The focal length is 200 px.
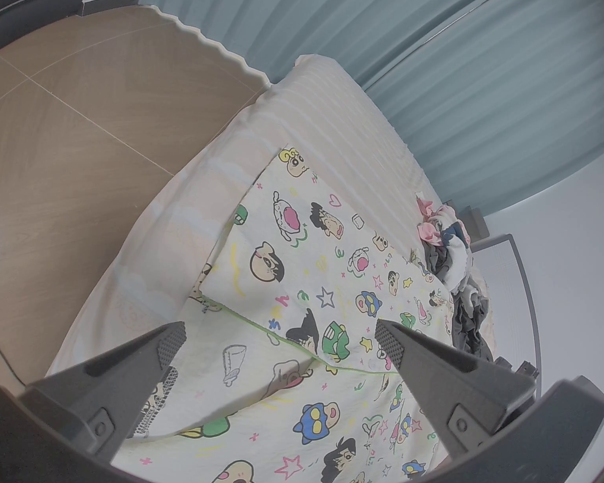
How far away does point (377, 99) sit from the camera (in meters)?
1.088

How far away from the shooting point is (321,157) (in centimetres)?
33.9

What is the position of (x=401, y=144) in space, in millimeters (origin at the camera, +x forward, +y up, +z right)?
(963, 501, 539)

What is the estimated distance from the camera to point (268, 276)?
0.187 metres

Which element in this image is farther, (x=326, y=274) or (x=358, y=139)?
(x=358, y=139)

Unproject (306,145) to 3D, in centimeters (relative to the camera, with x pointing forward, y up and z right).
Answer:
(32.1, 16.0, 1.0)

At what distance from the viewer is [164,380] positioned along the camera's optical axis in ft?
0.330

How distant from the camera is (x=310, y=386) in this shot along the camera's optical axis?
0.536ft

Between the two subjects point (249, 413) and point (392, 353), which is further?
point (249, 413)

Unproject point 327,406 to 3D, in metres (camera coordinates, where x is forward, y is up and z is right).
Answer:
(0.168, -0.158, 0.028)

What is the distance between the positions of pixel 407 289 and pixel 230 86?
1190 mm

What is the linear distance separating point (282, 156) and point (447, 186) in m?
1.854

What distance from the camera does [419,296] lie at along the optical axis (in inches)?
15.86

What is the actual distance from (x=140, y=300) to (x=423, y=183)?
1.170 meters

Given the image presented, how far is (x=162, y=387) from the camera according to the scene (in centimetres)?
9.7

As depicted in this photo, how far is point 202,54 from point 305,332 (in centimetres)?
141.9

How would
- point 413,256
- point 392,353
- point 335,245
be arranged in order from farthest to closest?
1. point 413,256
2. point 335,245
3. point 392,353

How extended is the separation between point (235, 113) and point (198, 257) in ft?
3.096

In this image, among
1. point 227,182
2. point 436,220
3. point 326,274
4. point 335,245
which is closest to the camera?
point 227,182

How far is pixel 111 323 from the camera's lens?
10.4cm

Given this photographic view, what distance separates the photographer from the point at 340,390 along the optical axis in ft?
0.612

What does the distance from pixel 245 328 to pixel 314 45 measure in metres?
1.412

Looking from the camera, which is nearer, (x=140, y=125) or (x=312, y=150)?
(x=312, y=150)
